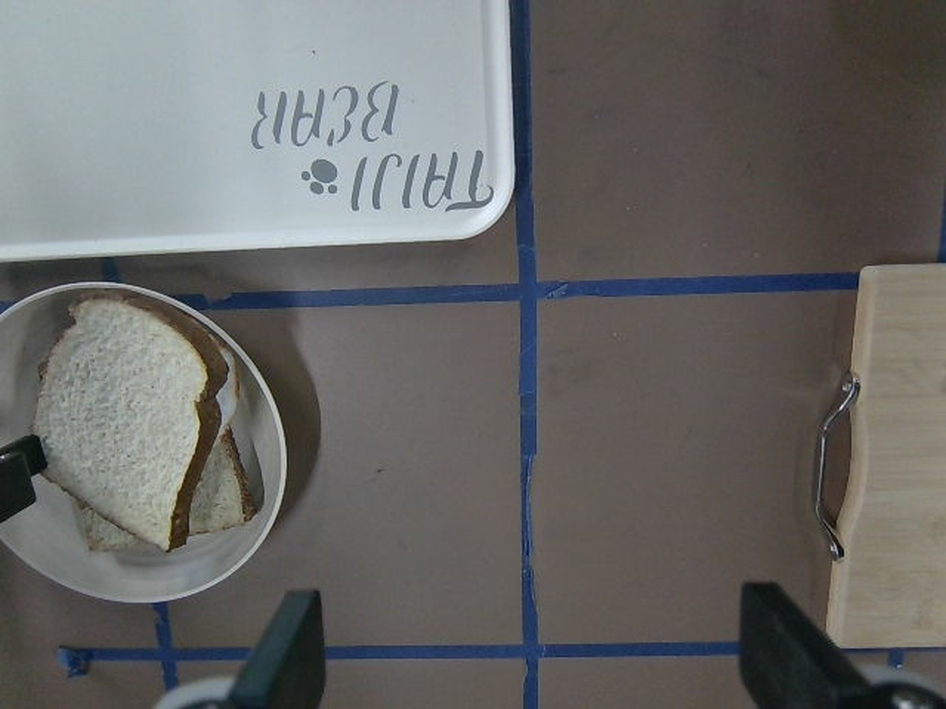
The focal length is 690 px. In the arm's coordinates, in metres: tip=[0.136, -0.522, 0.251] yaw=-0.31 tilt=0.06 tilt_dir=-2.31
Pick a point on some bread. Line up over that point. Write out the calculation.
Bread: at (126, 424)
Where the gripper would land: (510, 384)
Error right in the image ~ -0.215 m
Error up in the image ~ -0.010 m
Image right, in the arm's axes = (cos(yaw), sin(yaw)) = (cos(-0.31), sin(-0.31)) = (0.952, -0.305)
Image up, in the arm's axes = (-sin(yaw), cos(yaw)) = (0.305, 0.952)
Move = error right * image right + error up * image up = -0.215 * (0.952, -0.305) + (-0.010) * (0.305, 0.952) = (-0.208, 0.056) m
New position = tip + move = (0.136, -0.522) + (-0.208, 0.056) = (-0.072, -0.466) m
Length of the move = sqrt((-0.208)**2 + 0.056**2) = 0.215 m
Lined up to begin with (within 0.02 m)? 0.215 >= 0.02, so no
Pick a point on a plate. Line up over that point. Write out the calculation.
Plate: at (45, 535)
Where the gripper would land: (510, 384)
Error right in the image ~ -0.288 m
Error up in the image ~ -0.086 m
Image right, in the arm's axes = (cos(yaw), sin(yaw)) = (cos(-0.31), sin(-0.31)) = (0.952, -0.305)
Image up, in the arm's axes = (-sin(yaw), cos(yaw)) = (0.305, 0.952)
Move = error right * image right + error up * image up = -0.288 * (0.952, -0.305) + (-0.086) * (0.305, 0.952) = (-0.300, 0.006) m
New position = tip + move = (0.136, -0.522) + (-0.300, 0.006) = (-0.164, -0.516) m
Length of the move = sqrt((-0.300)**2 + 0.006**2) = 0.300 m
Lined up to begin with (within 0.02 m)? 0.300 >= 0.02, so no
